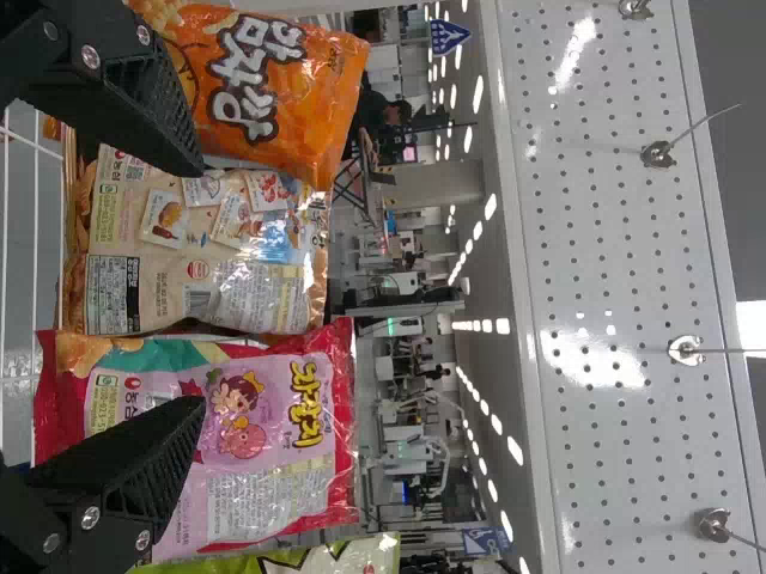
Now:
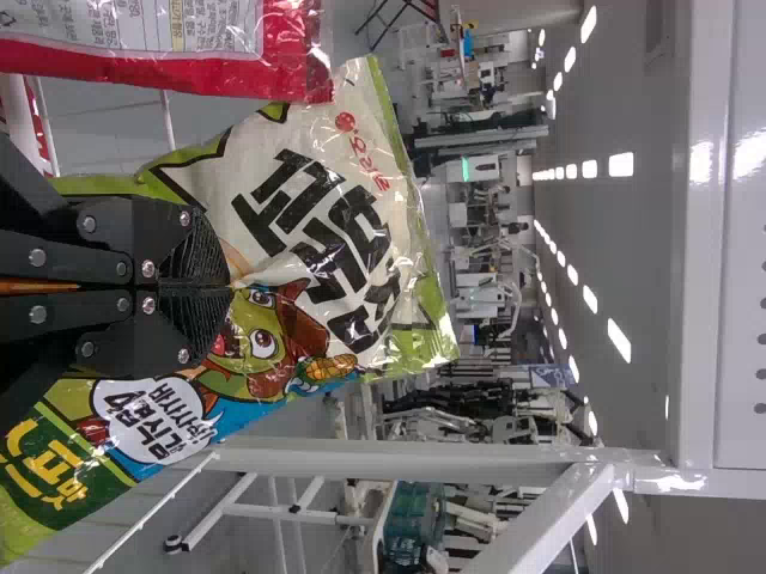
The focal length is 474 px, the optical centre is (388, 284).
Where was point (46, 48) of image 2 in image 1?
[231, 538]
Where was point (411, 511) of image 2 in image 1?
out of view
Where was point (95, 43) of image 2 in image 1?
[254, 531]
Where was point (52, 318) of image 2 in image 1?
on the gripper
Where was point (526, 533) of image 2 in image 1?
out of view
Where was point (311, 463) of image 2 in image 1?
out of view
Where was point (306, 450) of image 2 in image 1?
out of view
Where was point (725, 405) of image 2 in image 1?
out of view
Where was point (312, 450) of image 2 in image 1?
out of view
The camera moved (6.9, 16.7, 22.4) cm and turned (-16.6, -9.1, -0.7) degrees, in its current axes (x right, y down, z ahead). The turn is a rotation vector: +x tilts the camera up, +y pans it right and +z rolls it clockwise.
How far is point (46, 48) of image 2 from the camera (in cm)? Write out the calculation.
Match in image 1: (231, 538)
Lens distortion: small
Corrected for the turn = (231, 538) rotated by (16.6, 9.1, 0.7) degrees = (321, 374)
Shift in y = 374 − 48 = 326 px
Pixels from centre = 374 − 284 = 90 px
Depth = (focal length × move down − pixels from centre × move ahead) ÷ shift = (474 × 16.7 − 90 × 22.4) ÷ 326 = (7915.8 − 2016) ÷ 326 = 5899.8 ÷ 326 = 18.1 cm
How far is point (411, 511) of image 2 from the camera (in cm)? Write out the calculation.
Match in image 1: out of view, so can't triangulate
Depth ≈ 158.8 cm
